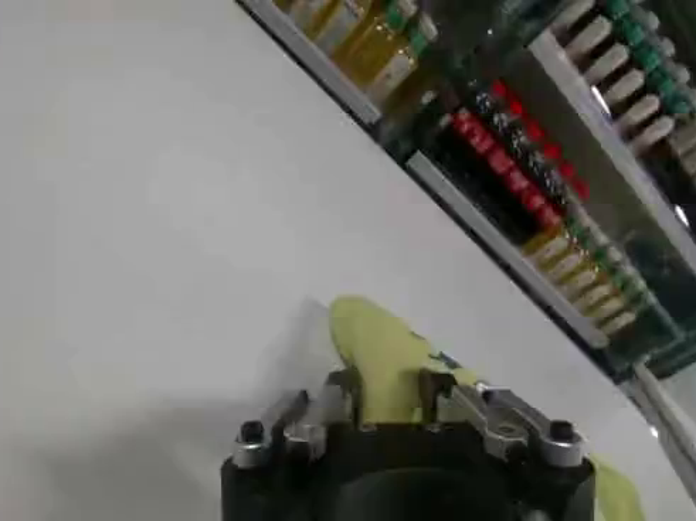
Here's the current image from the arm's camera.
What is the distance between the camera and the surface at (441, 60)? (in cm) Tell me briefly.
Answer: 95.9cm or so.
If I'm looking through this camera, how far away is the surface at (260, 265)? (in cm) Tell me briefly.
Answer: Looks like 23.6cm.
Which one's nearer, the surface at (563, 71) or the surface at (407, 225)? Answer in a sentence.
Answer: That's the surface at (407, 225).
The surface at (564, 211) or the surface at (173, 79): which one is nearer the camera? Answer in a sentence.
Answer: That would be the surface at (173, 79).
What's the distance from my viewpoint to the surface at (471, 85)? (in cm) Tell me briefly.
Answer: Around 92.0cm.
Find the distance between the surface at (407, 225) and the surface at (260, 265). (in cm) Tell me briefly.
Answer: roughly 24.8cm
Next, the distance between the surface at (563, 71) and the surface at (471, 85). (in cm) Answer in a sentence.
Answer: I'd say 24.2cm.
